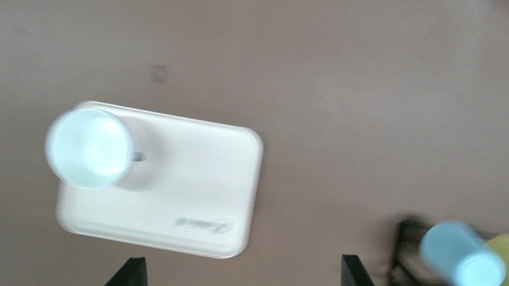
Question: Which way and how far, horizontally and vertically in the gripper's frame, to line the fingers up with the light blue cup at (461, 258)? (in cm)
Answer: 25.5 cm to the right / 11.1 cm down

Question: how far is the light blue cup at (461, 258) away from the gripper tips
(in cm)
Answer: roughly 36.7 cm

